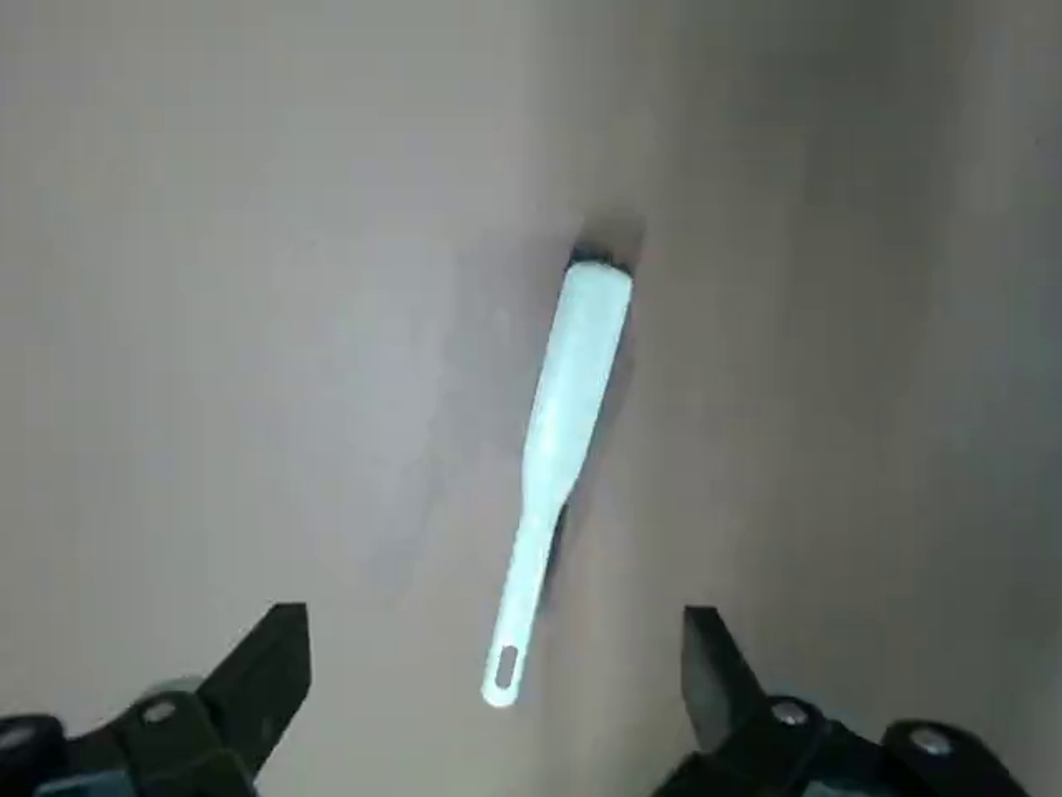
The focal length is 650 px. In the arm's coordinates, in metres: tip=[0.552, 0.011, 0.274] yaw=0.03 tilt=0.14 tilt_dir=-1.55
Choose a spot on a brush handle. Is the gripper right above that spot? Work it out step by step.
Brush handle: pixel (594, 294)
Going straight down, the gripper lands at: (528, 376)
Gap right in the image ≈ 0.038 m
Gap up in the image ≈ 0.055 m
Image right, in the arm's axes = (cos(yaw), sin(yaw)) = (cos(0.03), sin(0.03)) = (1.000, 0.030)
Image up, in the arm's axes = (-sin(yaw), cos(yaw)) = (-0.030, 1.000)
Move = gap right × image right + gap up × image up = 0.038 × (1.000, 0.030) + 0.055 × (-0.030, 1.000) = (0.036, 0.056) m
Goal = tip + move = (0.552, 0.011) + (0.036, 0.056) = (0.588, 0.067) m
Length of the move = √(0.036² + 0.056²) = 0.067 m
Lined up (within 0.02 m)? 0.067 ≥ 0.02, so no
